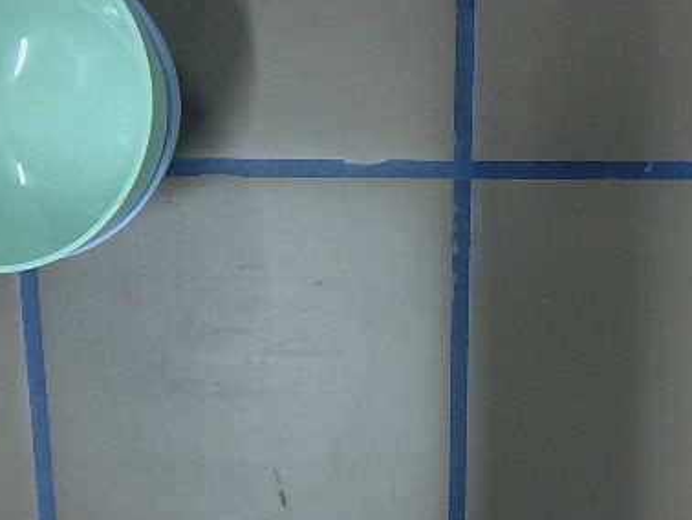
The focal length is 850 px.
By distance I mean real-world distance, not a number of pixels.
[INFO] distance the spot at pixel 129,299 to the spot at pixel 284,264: 3.5in.
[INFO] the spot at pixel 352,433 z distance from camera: 19.4in.
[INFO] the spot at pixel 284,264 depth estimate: 18.8in.
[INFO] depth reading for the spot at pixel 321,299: 18.9in.
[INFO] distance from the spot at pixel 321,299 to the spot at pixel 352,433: 3.2in.
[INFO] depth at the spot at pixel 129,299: 19.3in.
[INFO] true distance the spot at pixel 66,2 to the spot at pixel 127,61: 1.5in.
